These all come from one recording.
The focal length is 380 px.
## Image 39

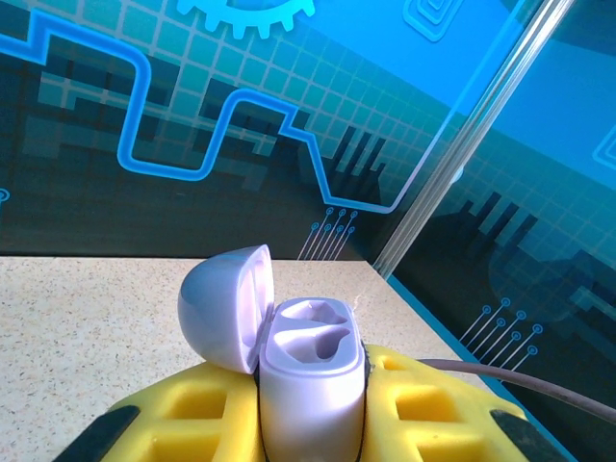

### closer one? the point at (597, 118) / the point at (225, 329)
The point at (225, 329), I think.

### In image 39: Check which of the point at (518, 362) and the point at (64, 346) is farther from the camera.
The point at (518, 362) is the farther one.

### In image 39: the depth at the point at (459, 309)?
832 mm from the camera.

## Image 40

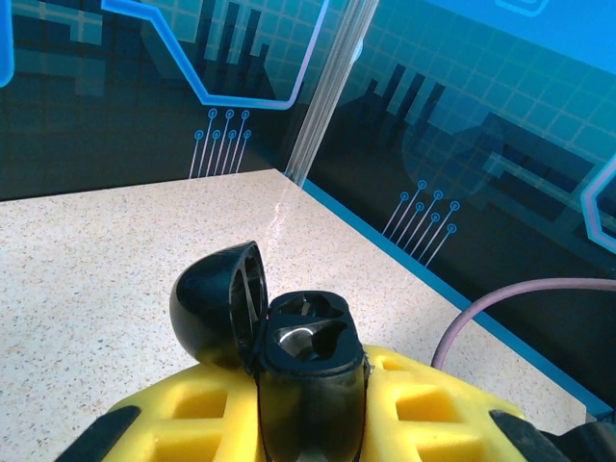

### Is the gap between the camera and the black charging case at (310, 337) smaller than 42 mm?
No.

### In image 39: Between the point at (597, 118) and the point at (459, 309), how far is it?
Somewhere around 450 mm.

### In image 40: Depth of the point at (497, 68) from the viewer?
601 mm, roughly.

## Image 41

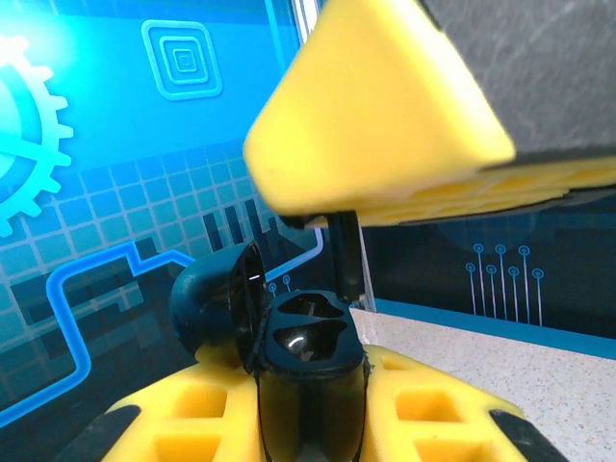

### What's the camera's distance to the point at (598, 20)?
The camera is 43 mm from the point at (598, 20).

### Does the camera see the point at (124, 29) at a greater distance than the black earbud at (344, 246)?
Yes.

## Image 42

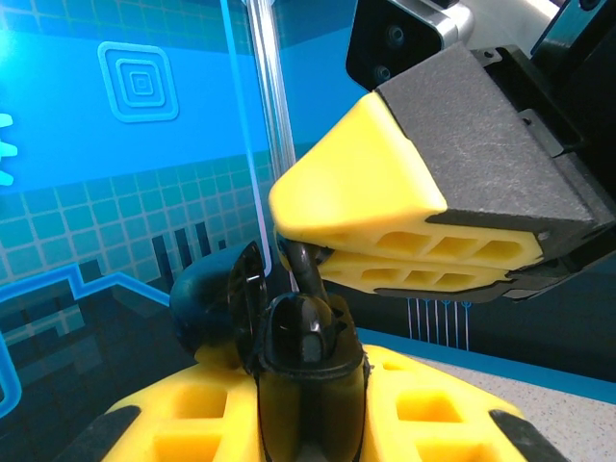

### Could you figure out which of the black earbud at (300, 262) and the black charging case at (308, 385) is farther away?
The black earbud, it's more distant.

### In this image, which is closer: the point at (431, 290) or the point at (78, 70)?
The nearer one is the point at (431, 290).

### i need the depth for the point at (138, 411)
The camera is 59 mm from the point at (138, 411).

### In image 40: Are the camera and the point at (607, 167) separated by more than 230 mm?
Yes.

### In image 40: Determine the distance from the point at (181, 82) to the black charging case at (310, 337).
I'd say 571 mm.

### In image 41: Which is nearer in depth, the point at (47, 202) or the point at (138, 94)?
The closer one is the point at (47, 202).

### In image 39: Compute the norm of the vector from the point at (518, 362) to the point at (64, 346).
Roughly 769 mm.

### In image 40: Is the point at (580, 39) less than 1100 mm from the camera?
Yes.

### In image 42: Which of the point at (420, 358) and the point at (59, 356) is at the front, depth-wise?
It's the point at (59, 356).

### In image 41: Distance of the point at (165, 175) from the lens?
I'd estimate 562 mm.

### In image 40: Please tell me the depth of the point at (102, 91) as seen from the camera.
Maybe 486 mm.

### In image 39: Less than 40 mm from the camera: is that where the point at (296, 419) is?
No.

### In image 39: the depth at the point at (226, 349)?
Its depth is about 66 mm.

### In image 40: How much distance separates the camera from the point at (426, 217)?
Depth: 724 mm.

